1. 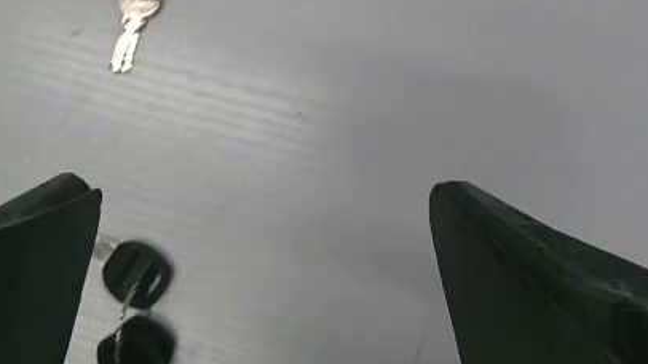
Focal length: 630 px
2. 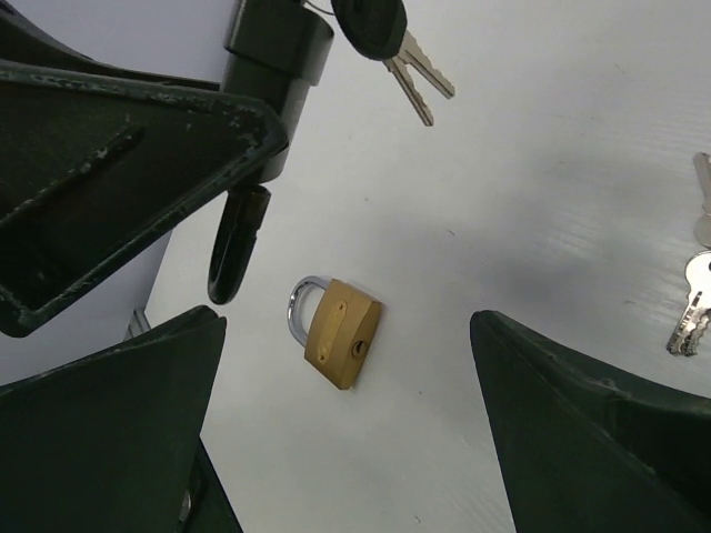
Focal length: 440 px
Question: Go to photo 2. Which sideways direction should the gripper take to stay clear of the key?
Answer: left

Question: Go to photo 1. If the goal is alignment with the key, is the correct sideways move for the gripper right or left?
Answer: left

